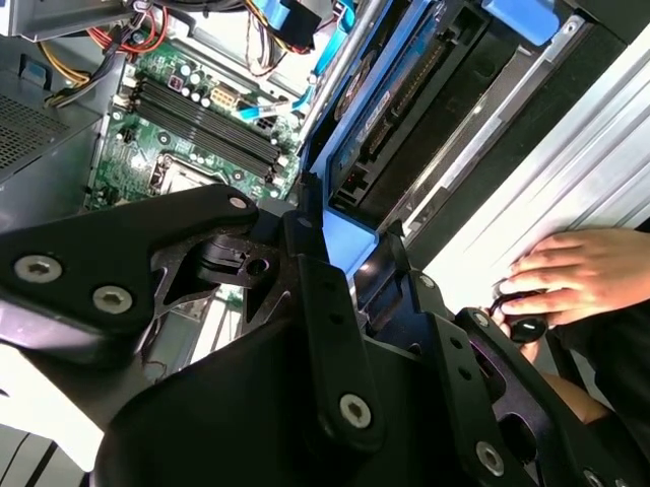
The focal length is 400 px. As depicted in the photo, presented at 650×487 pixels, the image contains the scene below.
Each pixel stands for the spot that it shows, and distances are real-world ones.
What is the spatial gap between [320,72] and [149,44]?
14.8 cm

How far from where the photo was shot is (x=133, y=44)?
32.9cm

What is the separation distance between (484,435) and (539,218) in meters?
0.416

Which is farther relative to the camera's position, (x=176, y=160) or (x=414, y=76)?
(x=176, y=160)

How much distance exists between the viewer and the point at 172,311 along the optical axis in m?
0.446

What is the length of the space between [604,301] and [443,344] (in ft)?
1.382

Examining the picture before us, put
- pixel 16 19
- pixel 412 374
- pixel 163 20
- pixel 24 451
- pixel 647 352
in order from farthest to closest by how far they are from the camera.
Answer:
1. pixel 24 451
2. pixel 647 352
3. pixel 163 20
4. pixel 16 19
5. pixel 412 374

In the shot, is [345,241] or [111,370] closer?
[111,370]

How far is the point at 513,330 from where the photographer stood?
0.457 metres

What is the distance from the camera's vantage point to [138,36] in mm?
325

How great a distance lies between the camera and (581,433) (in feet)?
0.287

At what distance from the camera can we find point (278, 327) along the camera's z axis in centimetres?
8.2

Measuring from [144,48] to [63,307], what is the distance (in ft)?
1.033

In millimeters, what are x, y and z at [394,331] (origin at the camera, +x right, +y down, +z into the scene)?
(20, 26, 114)

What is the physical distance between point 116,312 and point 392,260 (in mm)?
88

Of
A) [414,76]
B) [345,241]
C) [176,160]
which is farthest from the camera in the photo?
[176,160]

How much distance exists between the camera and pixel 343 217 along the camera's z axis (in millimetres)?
131

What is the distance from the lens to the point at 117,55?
339 mm

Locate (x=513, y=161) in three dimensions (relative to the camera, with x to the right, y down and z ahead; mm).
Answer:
(99, -41, 208)

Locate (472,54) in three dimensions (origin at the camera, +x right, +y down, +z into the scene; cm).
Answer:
(4.1, -5.1, 10.8)

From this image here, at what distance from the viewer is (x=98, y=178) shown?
40.5 cm

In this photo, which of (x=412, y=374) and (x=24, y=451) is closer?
(x=412, y=374)

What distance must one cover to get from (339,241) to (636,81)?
1.206ft
